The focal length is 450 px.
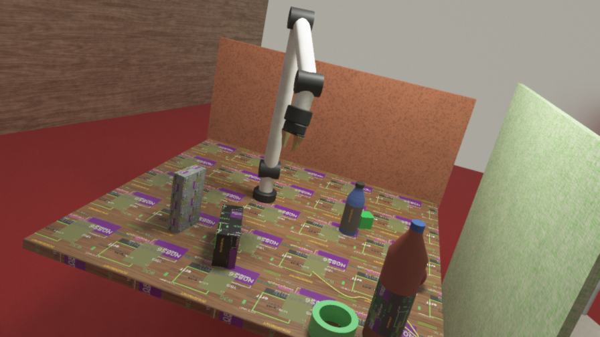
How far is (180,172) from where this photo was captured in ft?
4.13

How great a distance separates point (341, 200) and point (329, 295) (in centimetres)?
61.3

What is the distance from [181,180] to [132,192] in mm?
319

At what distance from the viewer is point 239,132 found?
2.05m

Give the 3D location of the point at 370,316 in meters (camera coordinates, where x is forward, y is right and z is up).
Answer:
(1.026, 0.161, -0.337)

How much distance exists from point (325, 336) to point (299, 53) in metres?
0.74

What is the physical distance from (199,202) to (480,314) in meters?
0.90

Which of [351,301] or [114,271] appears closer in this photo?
[114,271]

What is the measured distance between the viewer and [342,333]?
0.98 meters

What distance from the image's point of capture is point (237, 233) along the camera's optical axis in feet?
3.86

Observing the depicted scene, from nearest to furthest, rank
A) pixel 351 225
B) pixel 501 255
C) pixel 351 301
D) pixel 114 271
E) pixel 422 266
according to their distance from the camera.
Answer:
pixel 422 266
pixel 114 271
pixel 351 301
pixel 501 255
pixel 351 225

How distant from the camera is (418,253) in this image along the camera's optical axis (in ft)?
3.10

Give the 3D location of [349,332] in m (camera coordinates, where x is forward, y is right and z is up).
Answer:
(0.990, 0.109, -0.361)

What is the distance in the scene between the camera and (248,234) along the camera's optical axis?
4.516ft

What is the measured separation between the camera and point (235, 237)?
1.16 metres

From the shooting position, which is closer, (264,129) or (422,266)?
(422,266)

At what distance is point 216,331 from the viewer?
2.22 metres

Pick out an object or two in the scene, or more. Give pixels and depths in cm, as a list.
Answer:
- box [186, 198]: 127.8 cm
- block [365, 220]: 155.1 cm
- bottle [398, 284]: 96.1 cm
